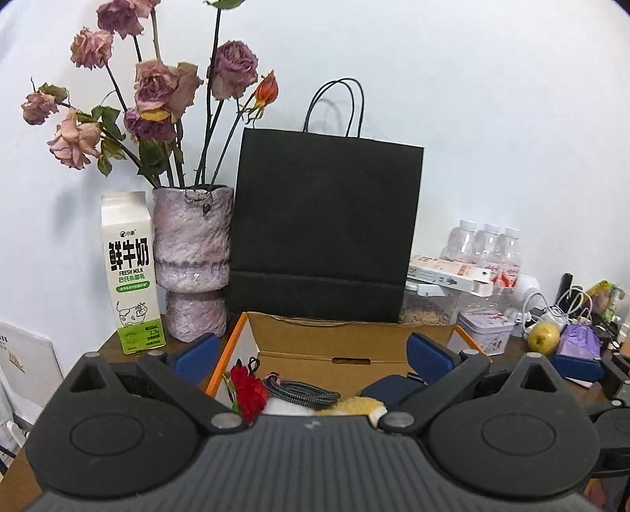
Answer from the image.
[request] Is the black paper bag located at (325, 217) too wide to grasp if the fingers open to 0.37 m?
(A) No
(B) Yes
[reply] (A)
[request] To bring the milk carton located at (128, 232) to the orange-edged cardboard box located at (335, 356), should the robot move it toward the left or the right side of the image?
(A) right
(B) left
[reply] (A)
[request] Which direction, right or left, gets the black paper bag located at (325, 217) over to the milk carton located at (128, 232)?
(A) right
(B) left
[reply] (B)
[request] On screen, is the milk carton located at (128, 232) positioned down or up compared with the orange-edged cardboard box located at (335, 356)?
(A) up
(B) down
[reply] (A)
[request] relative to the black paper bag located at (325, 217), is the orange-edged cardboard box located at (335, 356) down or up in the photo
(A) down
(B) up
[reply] (A)
